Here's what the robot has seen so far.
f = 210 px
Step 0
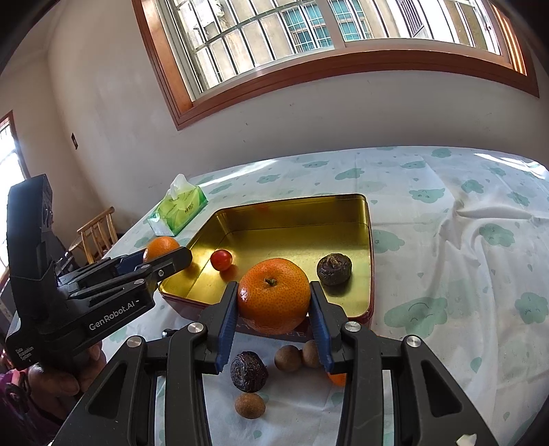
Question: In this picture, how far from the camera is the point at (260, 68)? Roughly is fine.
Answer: approximately 0.64 m

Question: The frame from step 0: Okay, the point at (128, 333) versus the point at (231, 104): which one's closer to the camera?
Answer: the point at (128, 333)

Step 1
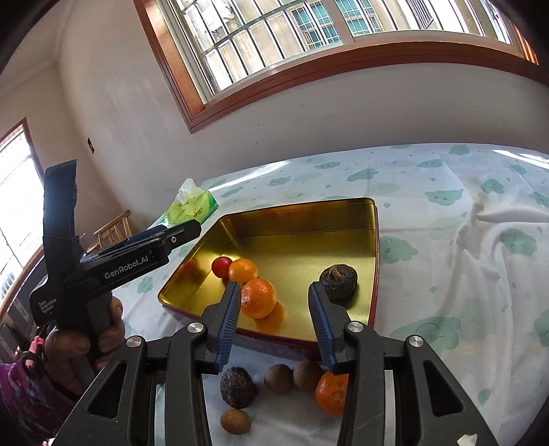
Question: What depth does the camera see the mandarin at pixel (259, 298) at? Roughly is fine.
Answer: approximately 0.20 m

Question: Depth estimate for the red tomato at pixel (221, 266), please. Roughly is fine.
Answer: approximately 0.27 m

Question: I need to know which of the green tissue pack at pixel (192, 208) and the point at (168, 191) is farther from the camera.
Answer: the point at (168, 191)

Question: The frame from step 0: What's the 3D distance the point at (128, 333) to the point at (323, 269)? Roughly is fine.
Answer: approximately 0.30 m

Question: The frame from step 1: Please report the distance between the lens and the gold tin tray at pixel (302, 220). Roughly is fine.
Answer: approximately 0.29 m

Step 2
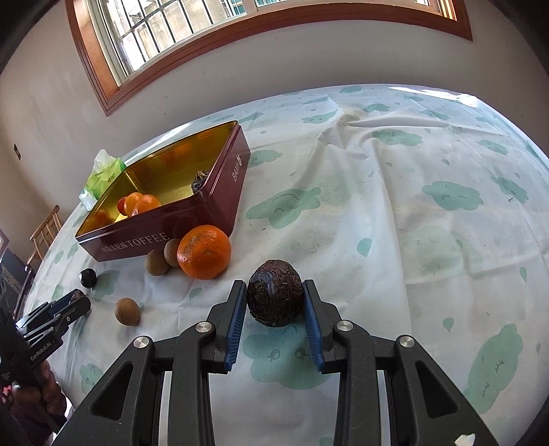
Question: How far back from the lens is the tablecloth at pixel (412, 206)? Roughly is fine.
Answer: approximately 0.15 m

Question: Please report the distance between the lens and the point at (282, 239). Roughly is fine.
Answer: approximately 0.16 m

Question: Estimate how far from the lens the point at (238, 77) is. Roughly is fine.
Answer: approximately 0.55 m

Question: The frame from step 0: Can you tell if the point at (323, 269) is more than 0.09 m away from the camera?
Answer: yes

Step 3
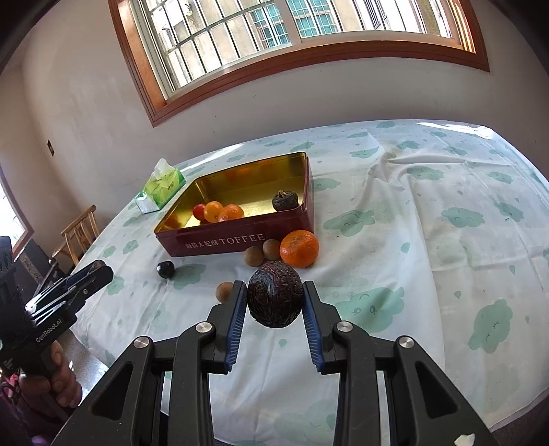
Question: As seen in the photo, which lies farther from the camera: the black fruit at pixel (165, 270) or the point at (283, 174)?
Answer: the point at (283, 174)

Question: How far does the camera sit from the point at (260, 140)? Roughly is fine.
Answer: approximately 0.65 m

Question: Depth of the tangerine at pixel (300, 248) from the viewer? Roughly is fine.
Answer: approximately 0.21 m

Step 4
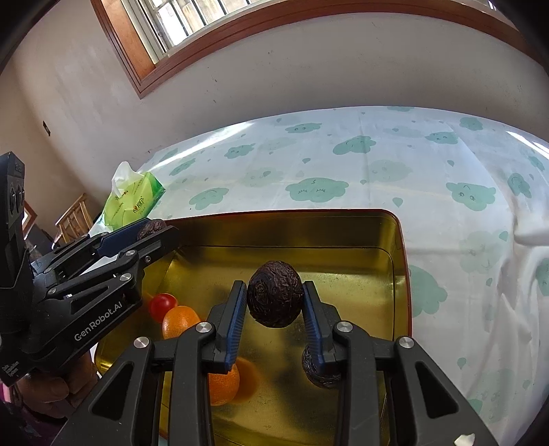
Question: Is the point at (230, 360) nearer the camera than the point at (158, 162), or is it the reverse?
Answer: the point at (230, 360)

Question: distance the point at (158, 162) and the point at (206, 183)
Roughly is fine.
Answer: approximately 0.31 m

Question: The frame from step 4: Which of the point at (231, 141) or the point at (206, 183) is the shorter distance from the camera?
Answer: the point at (206, 183)

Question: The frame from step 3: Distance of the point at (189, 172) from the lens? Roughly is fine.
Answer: approximately 0.66 m

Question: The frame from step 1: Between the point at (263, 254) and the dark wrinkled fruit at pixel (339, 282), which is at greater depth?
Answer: the point at (263, 254)

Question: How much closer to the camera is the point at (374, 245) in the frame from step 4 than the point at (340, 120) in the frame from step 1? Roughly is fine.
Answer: 0.41 m

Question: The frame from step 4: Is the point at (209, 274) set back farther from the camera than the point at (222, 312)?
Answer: yes

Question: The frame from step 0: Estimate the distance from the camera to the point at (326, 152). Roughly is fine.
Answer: approximately 0.55 m

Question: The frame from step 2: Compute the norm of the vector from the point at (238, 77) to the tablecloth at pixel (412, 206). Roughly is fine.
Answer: approximately 0.68 m

